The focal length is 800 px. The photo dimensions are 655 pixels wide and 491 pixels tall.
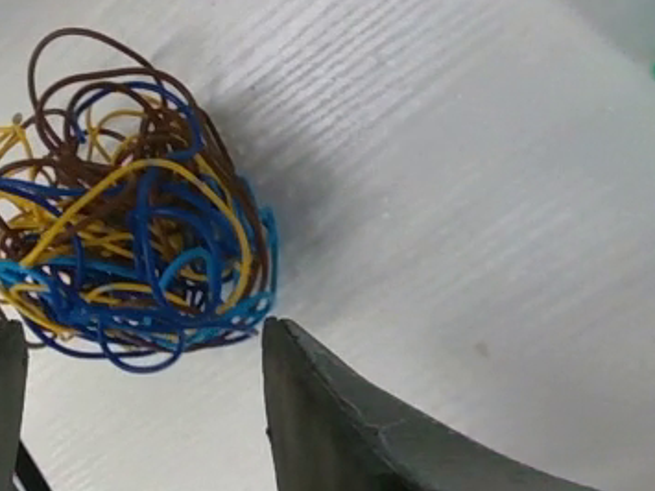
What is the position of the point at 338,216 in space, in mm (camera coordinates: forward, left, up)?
(232, -2, 8)

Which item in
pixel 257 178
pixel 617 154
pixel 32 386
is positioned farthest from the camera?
pixel 32 386

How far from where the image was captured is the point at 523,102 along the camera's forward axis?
217mm

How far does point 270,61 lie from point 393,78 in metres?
0.04

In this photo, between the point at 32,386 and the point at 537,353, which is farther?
the point at 32,386

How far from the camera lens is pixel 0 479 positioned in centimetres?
11.3

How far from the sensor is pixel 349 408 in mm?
100

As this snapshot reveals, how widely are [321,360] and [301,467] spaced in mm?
16

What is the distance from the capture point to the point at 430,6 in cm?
21.9

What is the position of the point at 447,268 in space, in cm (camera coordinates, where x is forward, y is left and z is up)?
(22.6, -3.0, -0.6)

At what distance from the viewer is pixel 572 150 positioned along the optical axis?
0.707ft

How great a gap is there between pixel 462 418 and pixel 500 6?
0.11 metres

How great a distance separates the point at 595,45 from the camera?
0.693 ft

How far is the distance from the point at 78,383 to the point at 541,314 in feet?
0.48

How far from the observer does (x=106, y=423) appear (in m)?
0.26

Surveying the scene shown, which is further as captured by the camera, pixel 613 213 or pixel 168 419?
pixel 168 419

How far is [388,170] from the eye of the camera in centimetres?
22.7

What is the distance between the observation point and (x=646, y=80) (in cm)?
21.0

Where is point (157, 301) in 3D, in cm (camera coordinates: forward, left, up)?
(18.3, 4.0, -1.3)

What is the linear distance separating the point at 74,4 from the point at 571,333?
17.4 cm

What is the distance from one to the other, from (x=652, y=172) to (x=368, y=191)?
67 mm

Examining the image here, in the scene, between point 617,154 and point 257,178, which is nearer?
point 617,154

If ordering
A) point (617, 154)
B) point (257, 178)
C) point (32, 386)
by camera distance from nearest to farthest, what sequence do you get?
point (617, 154) < point (257, 178) < point (32, 386)
